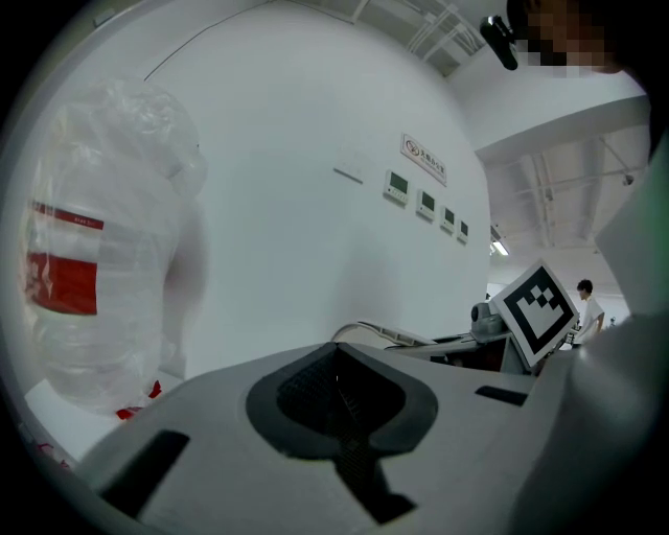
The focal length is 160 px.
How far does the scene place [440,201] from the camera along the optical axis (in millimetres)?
521

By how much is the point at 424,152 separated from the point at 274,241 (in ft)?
2.187

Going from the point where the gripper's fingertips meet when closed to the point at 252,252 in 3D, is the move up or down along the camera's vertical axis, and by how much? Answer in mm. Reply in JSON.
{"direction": "up", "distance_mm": 85}

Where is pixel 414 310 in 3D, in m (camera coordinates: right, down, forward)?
(0.260, 0.140, 0.468)

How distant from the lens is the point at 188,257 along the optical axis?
261 mm

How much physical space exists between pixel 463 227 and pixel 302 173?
0.698m

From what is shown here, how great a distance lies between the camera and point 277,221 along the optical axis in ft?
1.069

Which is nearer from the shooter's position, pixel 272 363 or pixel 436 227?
pixel 272 363

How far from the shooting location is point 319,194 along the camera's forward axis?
35.7 cm

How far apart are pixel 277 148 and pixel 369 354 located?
0.440 metres

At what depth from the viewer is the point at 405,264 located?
1.478ft

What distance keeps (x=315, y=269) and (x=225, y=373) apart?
301mm

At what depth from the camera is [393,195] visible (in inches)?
17.00

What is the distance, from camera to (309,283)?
353mm

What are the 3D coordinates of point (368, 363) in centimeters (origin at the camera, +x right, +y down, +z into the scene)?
(1.9, 5.2, 7.7)

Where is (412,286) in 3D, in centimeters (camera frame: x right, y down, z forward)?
(24.6, 6.0, 46.3)

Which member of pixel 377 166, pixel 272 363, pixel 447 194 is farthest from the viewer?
pixel 447 194

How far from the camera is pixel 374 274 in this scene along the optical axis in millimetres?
413

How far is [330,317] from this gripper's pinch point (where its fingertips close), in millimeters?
269

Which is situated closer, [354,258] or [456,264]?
[354,258]

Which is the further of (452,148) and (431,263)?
(452,148)

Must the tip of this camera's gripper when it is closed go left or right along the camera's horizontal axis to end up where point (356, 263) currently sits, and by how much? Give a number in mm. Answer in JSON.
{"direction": "right", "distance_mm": 50}

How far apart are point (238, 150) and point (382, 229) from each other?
41.4 cm

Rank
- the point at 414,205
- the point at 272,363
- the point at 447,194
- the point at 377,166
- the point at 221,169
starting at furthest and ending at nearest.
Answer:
the point at 447,194, the point at 414,205, the point at 377,166, the point at 221,169, the point at 272,363

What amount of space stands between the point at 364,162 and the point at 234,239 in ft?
1.297

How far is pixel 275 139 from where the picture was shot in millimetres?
314

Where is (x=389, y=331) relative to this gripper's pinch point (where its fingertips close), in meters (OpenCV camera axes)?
(0.058, 0.023, 0.064)
